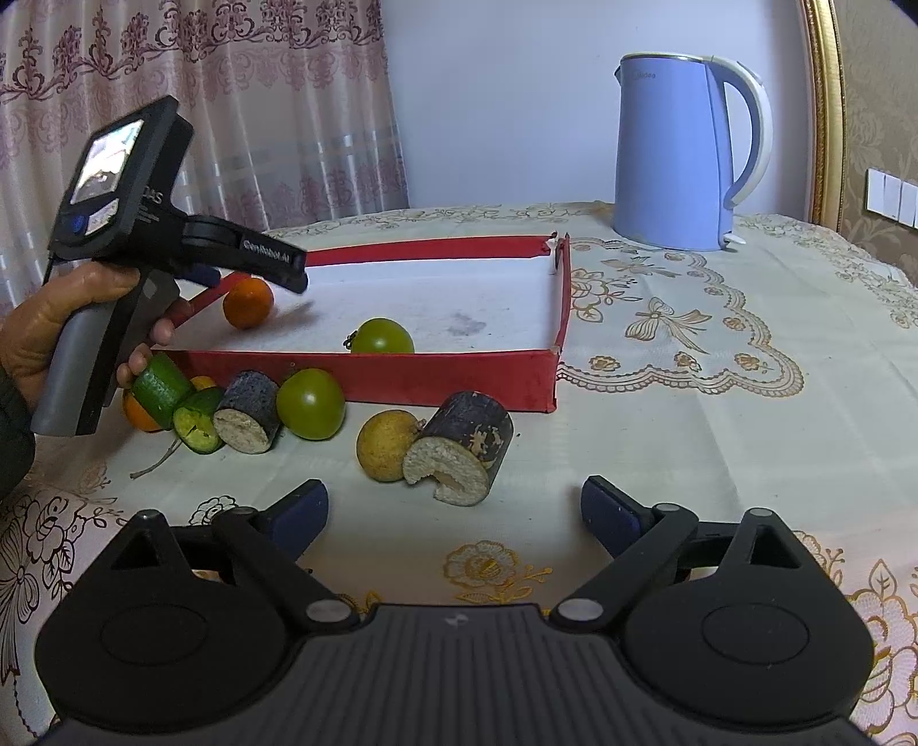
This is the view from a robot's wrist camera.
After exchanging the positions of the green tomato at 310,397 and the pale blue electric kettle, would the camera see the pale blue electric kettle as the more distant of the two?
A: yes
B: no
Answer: B: no
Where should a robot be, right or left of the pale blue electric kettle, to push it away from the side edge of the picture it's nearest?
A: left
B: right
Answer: B: right
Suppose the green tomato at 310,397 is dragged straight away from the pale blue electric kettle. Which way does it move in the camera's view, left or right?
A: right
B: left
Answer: B: left
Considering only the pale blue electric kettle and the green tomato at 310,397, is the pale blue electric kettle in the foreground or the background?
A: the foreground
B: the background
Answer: B: the background
